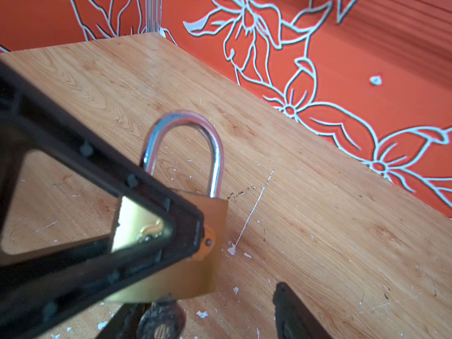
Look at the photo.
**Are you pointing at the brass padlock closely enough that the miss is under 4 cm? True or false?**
True

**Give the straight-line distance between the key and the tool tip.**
The gap is 2.4 cm.

